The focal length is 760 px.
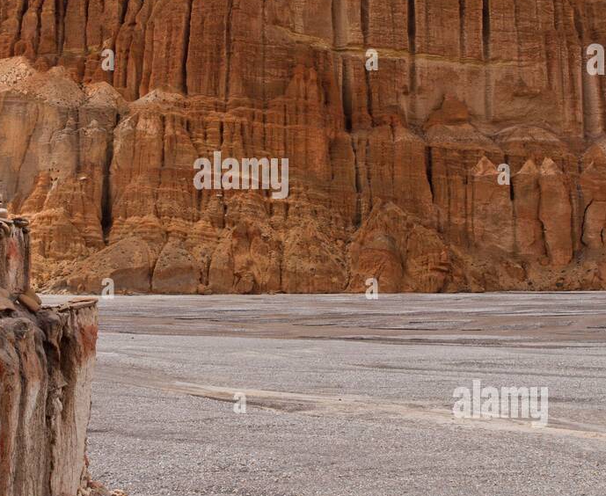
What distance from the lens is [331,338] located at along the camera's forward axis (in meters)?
27.6

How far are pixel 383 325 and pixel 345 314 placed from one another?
6.61 metres

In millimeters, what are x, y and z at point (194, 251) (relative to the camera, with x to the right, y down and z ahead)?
(-8418, 299, 58601)

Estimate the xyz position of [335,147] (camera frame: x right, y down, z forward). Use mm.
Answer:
(2853, -9017, 68087)

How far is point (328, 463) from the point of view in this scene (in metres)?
10.2

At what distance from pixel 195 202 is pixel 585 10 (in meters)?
45.4

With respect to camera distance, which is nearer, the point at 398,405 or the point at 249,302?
the point at 398,405

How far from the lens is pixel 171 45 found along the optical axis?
66758 millimetres

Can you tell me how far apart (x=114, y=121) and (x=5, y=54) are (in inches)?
531

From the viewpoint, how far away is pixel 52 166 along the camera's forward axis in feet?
198

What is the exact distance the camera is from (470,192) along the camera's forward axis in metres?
71.3

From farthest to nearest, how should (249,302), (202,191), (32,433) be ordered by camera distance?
(202,191) > (249,302) > (32,433)

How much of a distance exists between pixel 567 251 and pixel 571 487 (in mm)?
64783

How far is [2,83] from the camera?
63.8 metres

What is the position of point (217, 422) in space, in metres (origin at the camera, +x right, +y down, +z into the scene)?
(-1.40, 2.85, 12.48)

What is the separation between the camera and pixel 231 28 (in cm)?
6714

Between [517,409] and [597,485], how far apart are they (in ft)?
15.4

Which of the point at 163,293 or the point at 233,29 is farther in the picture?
the point at 233,29

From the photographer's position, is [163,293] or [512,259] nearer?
[163,293]

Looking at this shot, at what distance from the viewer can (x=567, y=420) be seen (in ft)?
43.9

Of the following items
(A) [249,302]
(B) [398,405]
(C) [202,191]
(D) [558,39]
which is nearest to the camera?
(B) [398,405]

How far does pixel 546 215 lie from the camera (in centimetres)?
7104

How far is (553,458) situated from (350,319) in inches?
1003
